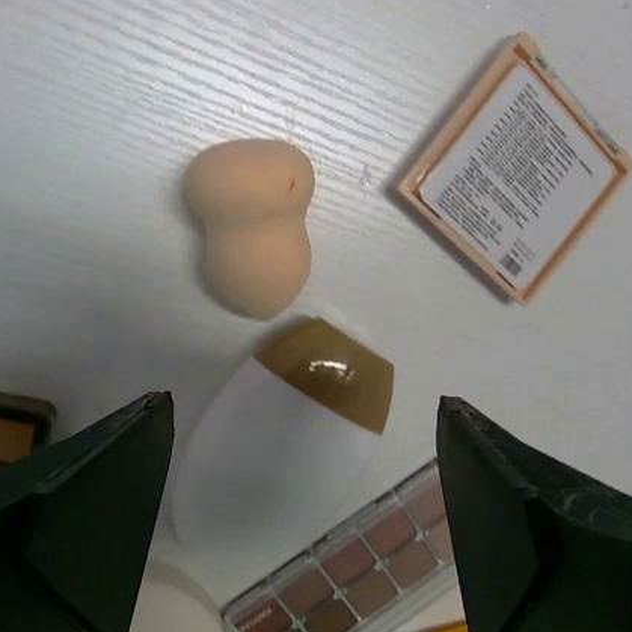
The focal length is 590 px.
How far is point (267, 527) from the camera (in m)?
0.23
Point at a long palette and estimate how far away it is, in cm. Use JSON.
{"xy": [343, 584], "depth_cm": 24.5}
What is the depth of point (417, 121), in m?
0.21
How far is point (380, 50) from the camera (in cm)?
20.1
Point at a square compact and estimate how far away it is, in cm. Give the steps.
Location: (516, 165)
Edge pixels: (454, 245), (576, 99)
Size in the image = √((576 − 454)² + (245 − 99)²) = 190 px
Physical size ≈ 6.9 cm
Distance from the camera = focal length × physical size / size in the image = 590 × 6.9 / 190 = 21.4 cm
